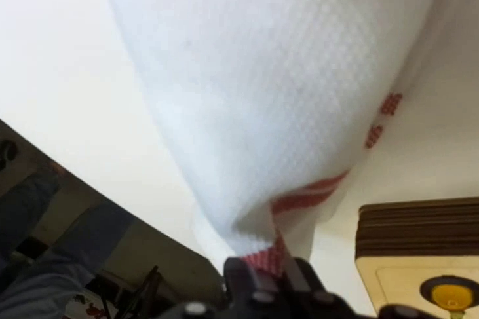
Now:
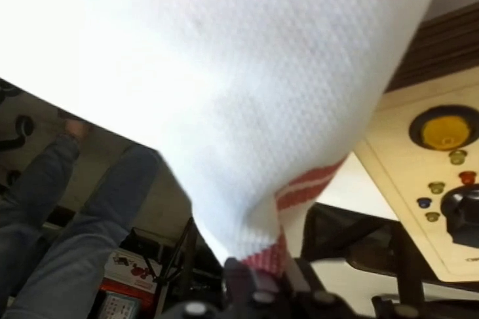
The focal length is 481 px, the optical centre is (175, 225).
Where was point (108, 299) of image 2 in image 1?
out of view
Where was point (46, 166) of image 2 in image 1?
[25, 195]
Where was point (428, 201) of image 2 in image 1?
out of view
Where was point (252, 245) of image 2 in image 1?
moved
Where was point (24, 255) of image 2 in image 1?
out of view
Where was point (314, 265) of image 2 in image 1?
out of view
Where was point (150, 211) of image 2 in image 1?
[116, 254]
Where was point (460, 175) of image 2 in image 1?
out of view
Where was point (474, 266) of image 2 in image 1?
out of view
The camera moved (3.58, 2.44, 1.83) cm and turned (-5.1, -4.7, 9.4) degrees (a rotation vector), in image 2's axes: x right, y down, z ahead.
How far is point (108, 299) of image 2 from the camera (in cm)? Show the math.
In image 1: out of view, so can't triangulate
Depth ≈ 206.3 cm
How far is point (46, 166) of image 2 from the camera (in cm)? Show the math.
In image 1: (25, 195)
Lens distortion: small
Without the rotation = (25, 195) rotated by (5.1, 4.7, -9.4) degrees = (60, 174)
Parallax in x = 60 - 46 = 14 px
Pixels from centre = 60 - 175 = -115 px
Depth = (focal length * move right - pixels from centre * move ahead) / parallax = (481 * 3.58 - (-115) * 1.83) / 14 = (1721.98 - (-210.45)) / 14 = 1932.43 / 14 = 138.0 cm
